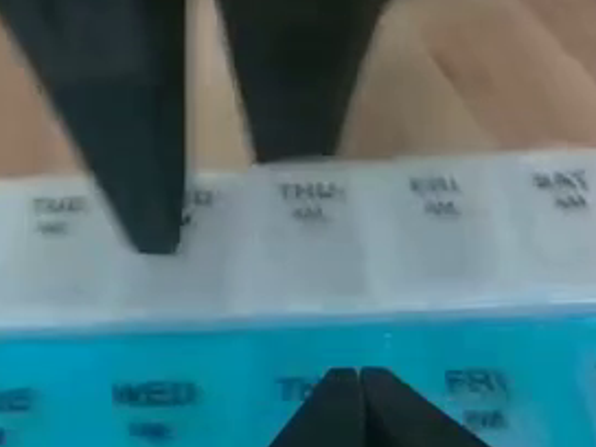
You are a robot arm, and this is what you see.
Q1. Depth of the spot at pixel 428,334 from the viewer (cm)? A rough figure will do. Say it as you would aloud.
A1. twelve centimetres

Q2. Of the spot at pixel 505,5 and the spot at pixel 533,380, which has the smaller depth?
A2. the spot at pixel 533,380

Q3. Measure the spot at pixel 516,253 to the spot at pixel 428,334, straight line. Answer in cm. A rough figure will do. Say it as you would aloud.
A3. three centimetres

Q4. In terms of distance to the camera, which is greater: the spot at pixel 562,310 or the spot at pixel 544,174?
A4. the spot at pixel 544,174

